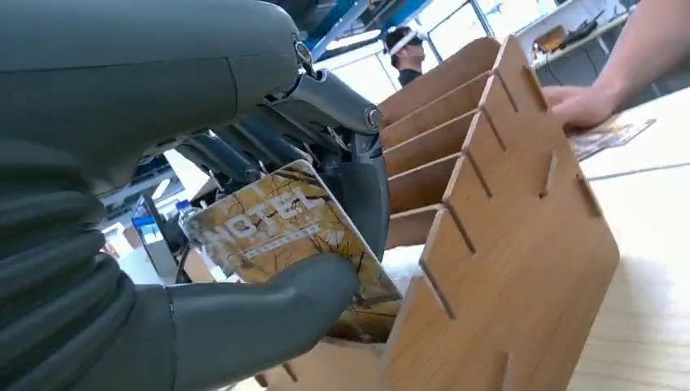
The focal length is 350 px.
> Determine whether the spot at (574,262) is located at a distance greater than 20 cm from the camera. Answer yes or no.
no
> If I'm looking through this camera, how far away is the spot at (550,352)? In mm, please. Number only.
129
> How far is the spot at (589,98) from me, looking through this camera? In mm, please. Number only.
363
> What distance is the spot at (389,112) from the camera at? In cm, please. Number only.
23.7
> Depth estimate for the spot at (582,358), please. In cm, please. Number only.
13.5
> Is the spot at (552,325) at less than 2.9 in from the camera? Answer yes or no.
no
